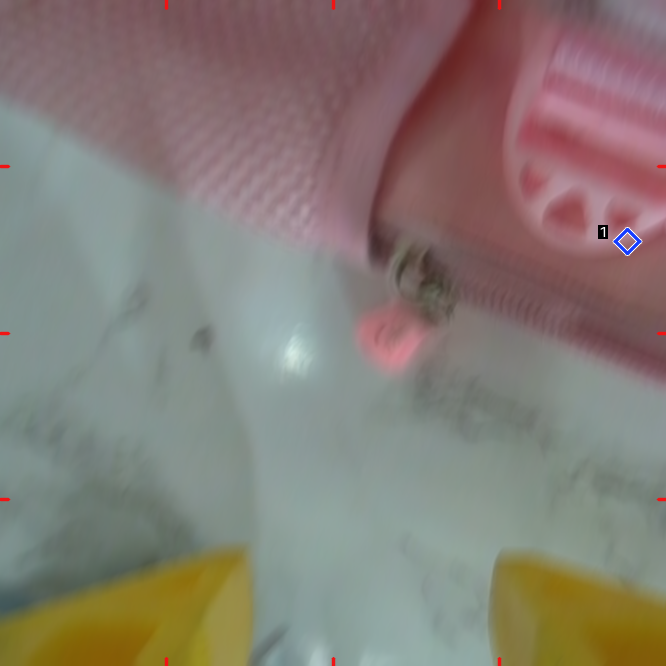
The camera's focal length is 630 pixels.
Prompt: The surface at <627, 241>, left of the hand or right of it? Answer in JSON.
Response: {"answer": "right"}

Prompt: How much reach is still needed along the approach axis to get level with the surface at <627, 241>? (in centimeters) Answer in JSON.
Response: {"answer_cm": 2.9}

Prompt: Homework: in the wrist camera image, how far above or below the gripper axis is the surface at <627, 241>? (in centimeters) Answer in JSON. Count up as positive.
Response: {"up_cm": 4.4}

